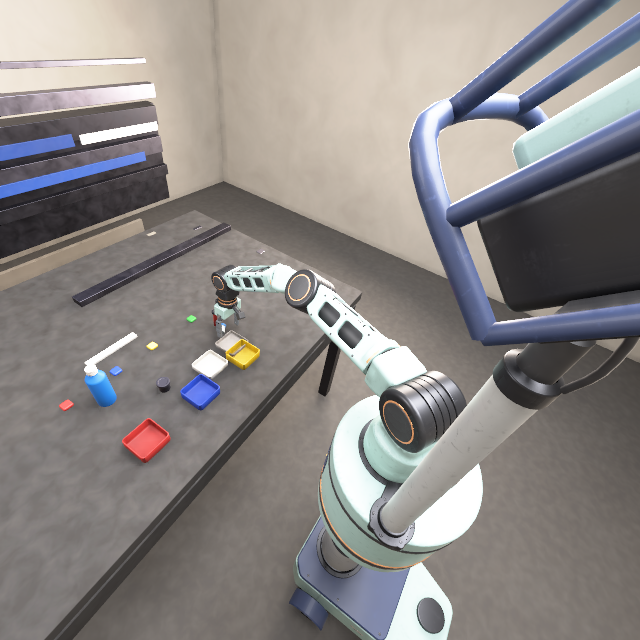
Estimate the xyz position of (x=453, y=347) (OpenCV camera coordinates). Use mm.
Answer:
(1020, 210, 2572)

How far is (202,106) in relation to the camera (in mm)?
3377

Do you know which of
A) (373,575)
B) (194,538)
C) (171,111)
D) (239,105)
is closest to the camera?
(373,575)

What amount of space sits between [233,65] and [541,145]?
391.1 cm

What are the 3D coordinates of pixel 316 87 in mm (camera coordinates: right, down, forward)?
(-30, -2012, 2914)

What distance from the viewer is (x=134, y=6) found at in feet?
8.233

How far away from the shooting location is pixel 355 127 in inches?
115.08

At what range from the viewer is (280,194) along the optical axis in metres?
3.745

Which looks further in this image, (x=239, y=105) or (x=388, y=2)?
(x=239, y=105)

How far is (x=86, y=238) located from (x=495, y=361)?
3.505 m

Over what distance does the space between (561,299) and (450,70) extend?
2.845 m

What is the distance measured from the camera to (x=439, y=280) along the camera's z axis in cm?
319.7

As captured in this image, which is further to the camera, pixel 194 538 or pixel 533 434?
pixel 533 434

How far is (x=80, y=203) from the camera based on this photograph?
163.8cm

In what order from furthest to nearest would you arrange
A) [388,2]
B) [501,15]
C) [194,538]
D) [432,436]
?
[388,2]
[501,15]
[194,538]
[432,436]

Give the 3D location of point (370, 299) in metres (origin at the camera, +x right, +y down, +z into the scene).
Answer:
(0.427, -0.173, 2.849)

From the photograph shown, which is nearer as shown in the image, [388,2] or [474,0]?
[474,0]

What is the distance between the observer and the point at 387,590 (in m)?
1.252

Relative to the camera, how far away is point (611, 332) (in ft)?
0.573

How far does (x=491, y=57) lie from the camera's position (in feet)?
7.280

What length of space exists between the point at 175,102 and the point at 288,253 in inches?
68.37

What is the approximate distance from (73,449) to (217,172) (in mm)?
3703

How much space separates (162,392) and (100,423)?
181 mm
